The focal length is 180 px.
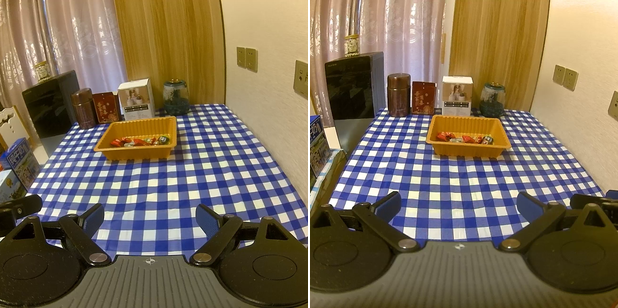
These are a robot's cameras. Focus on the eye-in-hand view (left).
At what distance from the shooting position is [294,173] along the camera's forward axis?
1.317ft

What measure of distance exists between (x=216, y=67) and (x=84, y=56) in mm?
1315

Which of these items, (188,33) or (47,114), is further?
(47,114)

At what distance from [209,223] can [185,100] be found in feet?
2.557

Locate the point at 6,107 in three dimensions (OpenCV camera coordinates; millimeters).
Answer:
(-1935, -659, 1677)

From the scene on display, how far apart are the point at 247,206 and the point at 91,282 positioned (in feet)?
1.424

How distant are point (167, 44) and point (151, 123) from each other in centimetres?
42.3

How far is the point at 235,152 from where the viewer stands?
1.850ft

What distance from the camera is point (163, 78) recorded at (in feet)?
2.789

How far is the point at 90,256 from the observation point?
0.177 ft

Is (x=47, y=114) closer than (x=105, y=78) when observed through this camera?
Yes

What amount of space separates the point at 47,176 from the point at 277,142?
83.0cm

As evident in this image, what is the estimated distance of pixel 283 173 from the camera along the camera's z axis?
0.444 m

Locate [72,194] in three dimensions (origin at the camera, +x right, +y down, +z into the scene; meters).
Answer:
(-0.251, 0.122, 0.496)

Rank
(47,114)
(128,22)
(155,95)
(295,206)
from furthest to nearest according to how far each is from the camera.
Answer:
(47,114) → (155,95) → (128,22) → (295,206)

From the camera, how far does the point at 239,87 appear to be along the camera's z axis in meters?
0.704

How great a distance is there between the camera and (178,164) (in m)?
0.558

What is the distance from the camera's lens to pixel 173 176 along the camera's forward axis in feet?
1.684

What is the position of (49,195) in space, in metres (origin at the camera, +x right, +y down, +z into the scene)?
(-0.341, 0.130, 0.499)

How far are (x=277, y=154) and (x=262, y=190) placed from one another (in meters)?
0.174

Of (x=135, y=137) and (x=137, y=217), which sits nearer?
(x=137, y=217)

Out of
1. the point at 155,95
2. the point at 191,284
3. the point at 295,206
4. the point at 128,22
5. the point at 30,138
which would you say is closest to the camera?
the point at 191,284

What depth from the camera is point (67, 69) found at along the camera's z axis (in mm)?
1557
